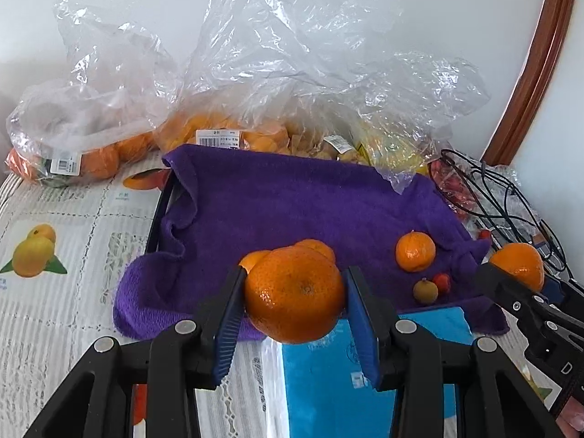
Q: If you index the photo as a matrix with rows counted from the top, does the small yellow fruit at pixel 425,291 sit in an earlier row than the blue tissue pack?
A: Yes.
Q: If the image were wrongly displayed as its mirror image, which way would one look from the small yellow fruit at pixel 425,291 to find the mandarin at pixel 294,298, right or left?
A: Right.
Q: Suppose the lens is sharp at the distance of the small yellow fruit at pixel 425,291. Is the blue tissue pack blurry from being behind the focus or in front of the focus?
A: In front of the focus.
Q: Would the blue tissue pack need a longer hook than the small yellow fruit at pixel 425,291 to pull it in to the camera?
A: No.
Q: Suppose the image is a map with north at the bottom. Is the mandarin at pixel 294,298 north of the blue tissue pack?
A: No.
